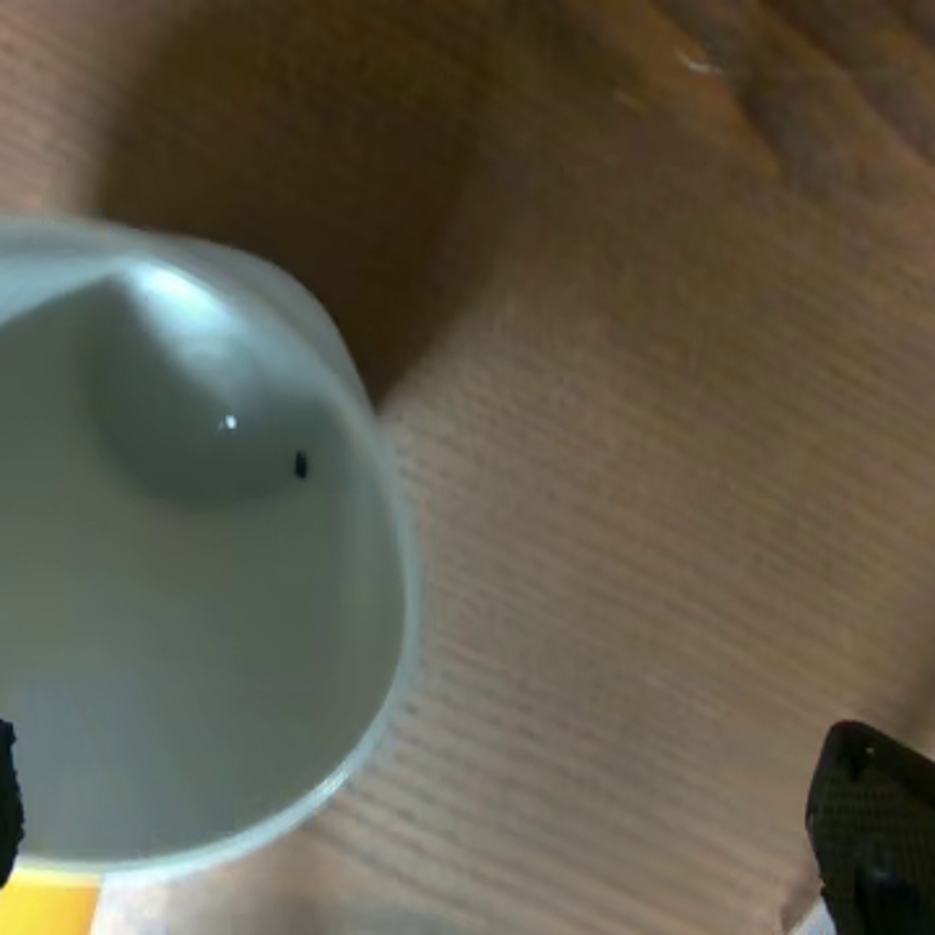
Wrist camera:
> Which way is the pale white cup @ (157, 544) from the fingertips, left or right, and how far?
(1) 4 cm right
(2) 4 cm left
(2)
> How far in the gripper's pointing direction does the pale white cup @ (157, 544) lie beyond the fingertips?
(1) 6 cm
(2) 4 cm
(1)
